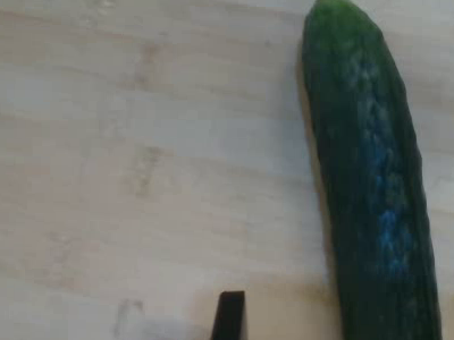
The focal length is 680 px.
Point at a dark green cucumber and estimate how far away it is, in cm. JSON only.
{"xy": [370, 159], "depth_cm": 25.8}
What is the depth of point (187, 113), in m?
0.32
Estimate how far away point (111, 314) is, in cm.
30.8
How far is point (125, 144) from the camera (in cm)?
32.0
